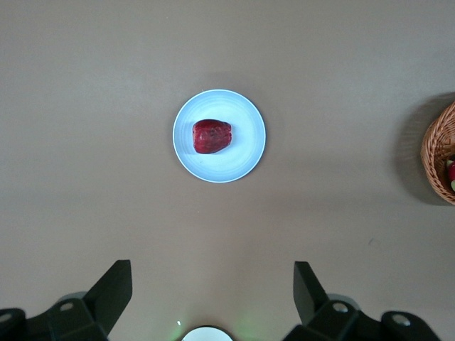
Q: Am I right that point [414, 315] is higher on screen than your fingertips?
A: no
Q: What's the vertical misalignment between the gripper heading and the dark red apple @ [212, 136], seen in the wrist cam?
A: 4.0 inches up
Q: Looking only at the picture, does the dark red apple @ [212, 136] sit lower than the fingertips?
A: no
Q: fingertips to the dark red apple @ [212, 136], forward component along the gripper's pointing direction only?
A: 15.5 inches
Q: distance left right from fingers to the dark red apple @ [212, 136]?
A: 1.0 inches left
